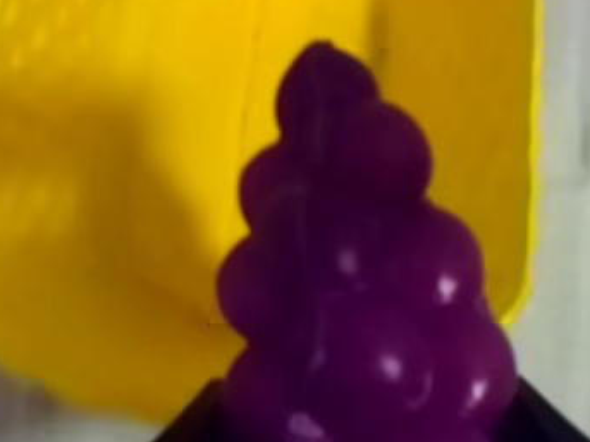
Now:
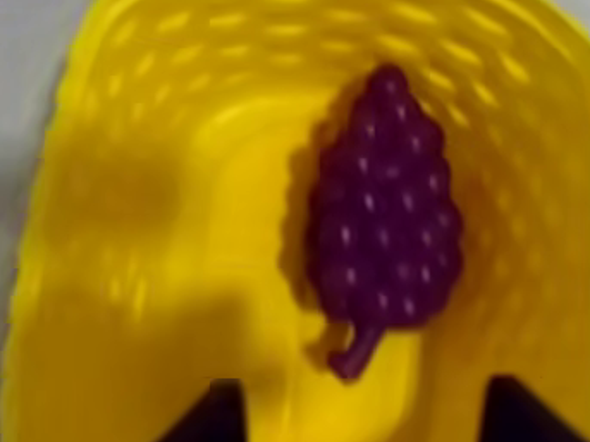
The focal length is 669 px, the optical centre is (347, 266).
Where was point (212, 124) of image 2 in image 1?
out of view
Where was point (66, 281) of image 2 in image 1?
[1, 85]
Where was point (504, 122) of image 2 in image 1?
out of view
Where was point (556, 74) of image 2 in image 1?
out of view
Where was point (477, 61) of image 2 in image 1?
out of view
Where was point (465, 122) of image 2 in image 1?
out of view
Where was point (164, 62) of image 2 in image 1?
out of view
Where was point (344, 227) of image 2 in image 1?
moved
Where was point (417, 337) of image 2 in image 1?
hidden
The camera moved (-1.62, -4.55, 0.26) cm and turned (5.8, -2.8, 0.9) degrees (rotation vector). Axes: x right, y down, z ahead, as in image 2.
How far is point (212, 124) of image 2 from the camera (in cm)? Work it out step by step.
Match in image 1: out of view, so can't triangulate
Depth: about 31.3 cm
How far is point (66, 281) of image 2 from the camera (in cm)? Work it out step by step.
Match in image 1: (1, 85)
Lens distortion: too large to triangulate
Depth: about 21.4 cm
